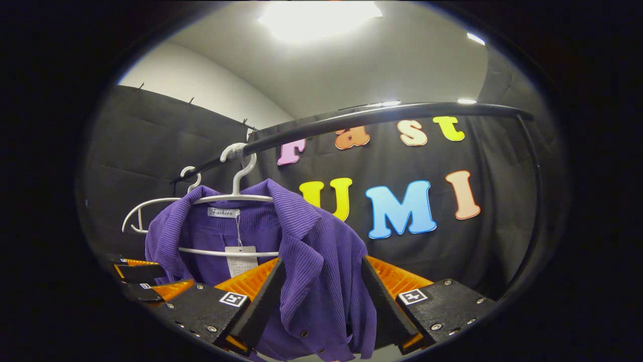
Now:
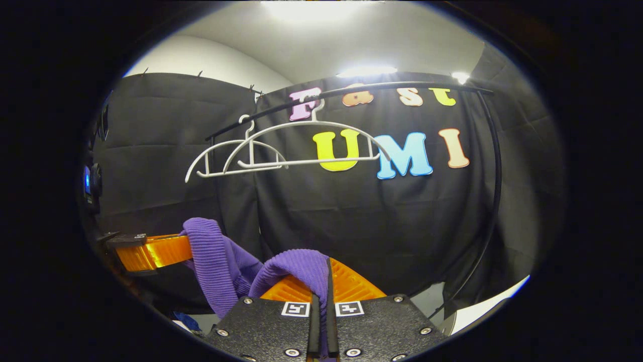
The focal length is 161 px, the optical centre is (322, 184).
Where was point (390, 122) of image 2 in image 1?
[388, 169]
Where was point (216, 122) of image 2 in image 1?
[201, 158]
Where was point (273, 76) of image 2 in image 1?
[274, 111]
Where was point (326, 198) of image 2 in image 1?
hidden
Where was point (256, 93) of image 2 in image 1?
[249, 129]
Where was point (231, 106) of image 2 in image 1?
[220, 142]
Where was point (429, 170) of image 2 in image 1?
[432, 226]
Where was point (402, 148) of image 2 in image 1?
[400, 201]
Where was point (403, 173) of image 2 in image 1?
[400, 231]
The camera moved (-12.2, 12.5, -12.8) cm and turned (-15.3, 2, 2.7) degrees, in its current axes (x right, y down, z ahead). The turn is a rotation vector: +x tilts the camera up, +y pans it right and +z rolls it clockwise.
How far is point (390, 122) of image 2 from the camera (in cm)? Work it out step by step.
In image 1: (388, 169)
Lens distortion: too large to triangulate
Estimated depth ≈ 91.0 cm
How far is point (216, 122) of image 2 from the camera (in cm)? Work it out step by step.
In image 1: (201, 158)
Lens distortion: too large to triangulate
Estimated depth ≈ 90.9 cm
